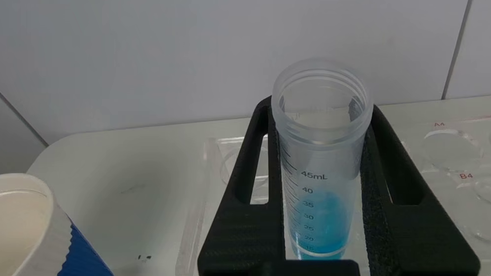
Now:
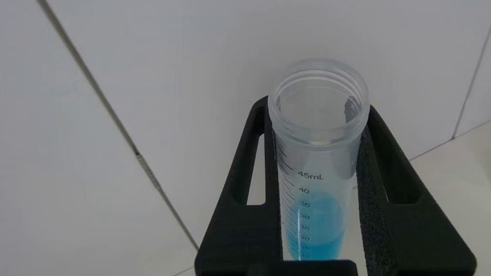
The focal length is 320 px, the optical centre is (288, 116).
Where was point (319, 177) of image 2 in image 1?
moved
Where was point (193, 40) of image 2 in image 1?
out of view
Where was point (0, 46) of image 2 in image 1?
out of view
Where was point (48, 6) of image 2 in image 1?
out of view
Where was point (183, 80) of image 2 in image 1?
out of view
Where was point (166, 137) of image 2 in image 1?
out of view
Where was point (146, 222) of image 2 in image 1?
out of view
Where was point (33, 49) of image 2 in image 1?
out of view
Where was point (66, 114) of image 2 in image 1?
out of view
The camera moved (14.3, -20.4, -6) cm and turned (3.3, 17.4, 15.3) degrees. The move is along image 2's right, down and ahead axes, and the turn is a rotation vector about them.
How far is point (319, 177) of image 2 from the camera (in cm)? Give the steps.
Same point in image 1: it moved, so can't triangulate
Depth: about 11.2 cm
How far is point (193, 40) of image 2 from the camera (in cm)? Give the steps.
Same point in image 1: out of view, so can't triangulate
Depth: about 22.8 cm
